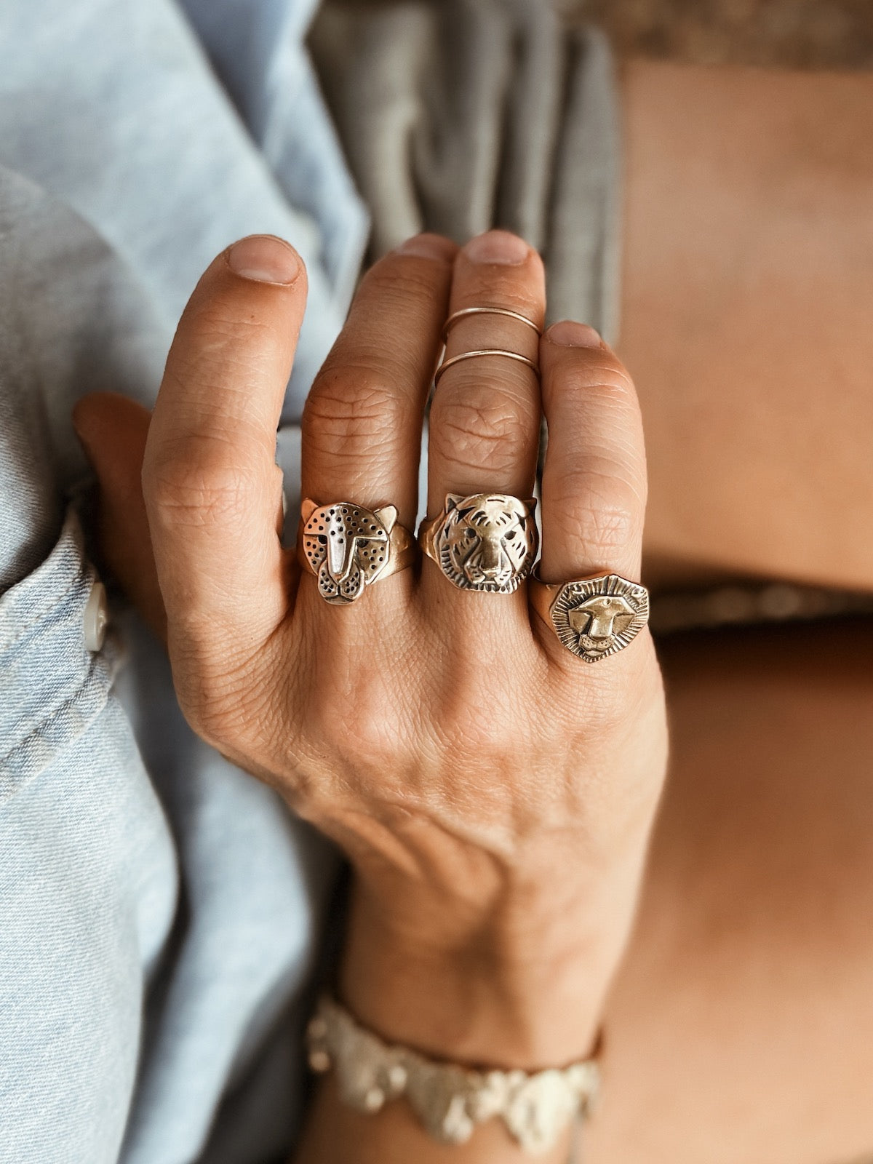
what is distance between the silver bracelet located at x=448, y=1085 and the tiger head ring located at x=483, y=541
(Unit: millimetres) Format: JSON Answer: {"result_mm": 137}
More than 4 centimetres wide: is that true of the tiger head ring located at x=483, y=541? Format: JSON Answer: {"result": false}
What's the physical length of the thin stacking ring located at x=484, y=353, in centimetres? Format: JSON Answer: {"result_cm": 1.6}
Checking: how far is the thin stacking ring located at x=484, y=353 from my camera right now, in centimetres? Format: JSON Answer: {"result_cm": 21.7}
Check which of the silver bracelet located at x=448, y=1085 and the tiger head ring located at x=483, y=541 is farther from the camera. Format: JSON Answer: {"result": "silver bracelet"}
